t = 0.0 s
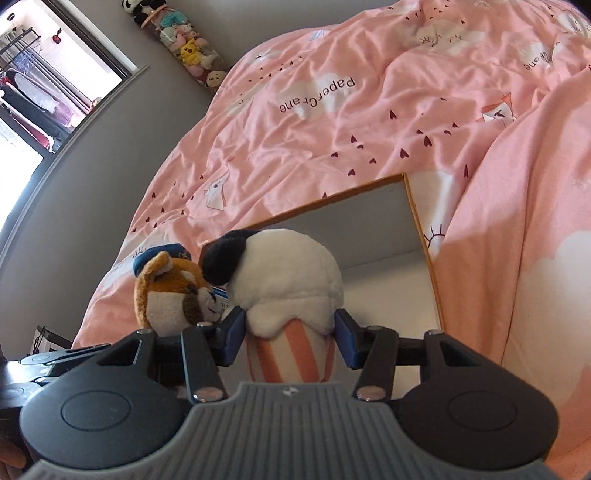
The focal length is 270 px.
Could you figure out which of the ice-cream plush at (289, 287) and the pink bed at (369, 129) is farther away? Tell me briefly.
The pink bed, I'd say.

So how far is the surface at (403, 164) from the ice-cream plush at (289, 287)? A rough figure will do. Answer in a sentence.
I'd say 239 mm.

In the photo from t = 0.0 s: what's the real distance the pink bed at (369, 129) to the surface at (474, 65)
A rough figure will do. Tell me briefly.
Roughly 268 mm in a straight line.

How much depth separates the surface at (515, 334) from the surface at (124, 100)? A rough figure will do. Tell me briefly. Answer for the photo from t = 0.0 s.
About 1220 mm.

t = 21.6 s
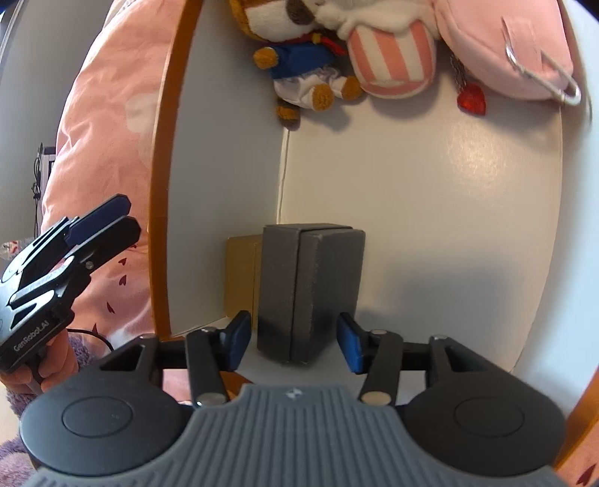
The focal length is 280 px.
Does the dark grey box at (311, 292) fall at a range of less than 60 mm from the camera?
No.

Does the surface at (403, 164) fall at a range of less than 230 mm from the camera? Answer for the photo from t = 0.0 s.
No.

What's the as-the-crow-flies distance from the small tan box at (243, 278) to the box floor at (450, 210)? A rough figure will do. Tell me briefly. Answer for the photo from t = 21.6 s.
143 mm or so.

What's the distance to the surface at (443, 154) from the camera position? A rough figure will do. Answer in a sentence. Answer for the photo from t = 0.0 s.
I'd say 280 mm.

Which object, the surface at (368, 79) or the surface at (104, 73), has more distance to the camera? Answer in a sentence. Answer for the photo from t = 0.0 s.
The more distant is the surface at (104, 73).

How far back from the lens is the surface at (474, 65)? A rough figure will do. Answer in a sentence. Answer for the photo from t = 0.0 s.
It's roughly 341 mm from the lens.

